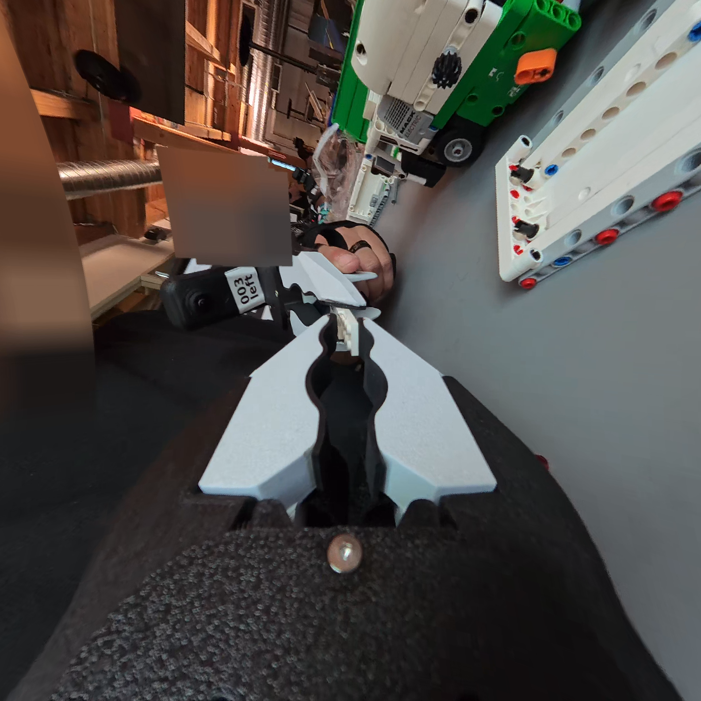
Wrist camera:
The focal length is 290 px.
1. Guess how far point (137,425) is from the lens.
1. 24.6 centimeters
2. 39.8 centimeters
1.
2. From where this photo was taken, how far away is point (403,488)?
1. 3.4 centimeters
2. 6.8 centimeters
2.
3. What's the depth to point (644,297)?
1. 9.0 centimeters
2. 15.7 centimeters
1.
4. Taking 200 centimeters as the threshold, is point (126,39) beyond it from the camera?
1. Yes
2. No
1.
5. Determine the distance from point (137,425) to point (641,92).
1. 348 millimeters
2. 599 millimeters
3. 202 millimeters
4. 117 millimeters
1.
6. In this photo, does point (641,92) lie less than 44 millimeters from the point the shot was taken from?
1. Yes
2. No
2.
